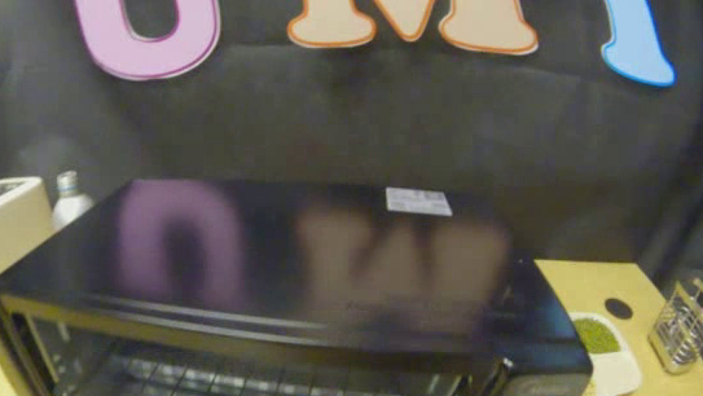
[request] Let me check the distance from the spot at pixel 421,20 to the spot at pixel 412,315.
Options: 19.6 in | 35.3 in | 63.6 in | 114.5 in
[reply] 19.6 in
[request] Depth comparison between the spot at pixel 334,240 and the spot at pixel 444,124: which is farther?
Options: the spot at pixel 334,240 | the spot at pixel 444,124
[reply] the spot at pixel 444,124
[request] the depth at the spot at pixel 412,315?
Options: 6.9 in | 12.8 in | 3.7 in
[reply] 6.9 in
[request] Which one's further back, the spot at pixel 421,247 or the spot at pixel 421,20?
Options: the spot at pixel 421,247 | the spot at pixel 421,20
[reply] the spot at pixel 421,20
[request] How far would I have to move to get from the spot at pixel 444,124 to the spot at pixel 334,240 in a straight line?
Options: 16.3 in | 6.1 in | 26.7 in | 10.0 in
[reply] 16.3 in
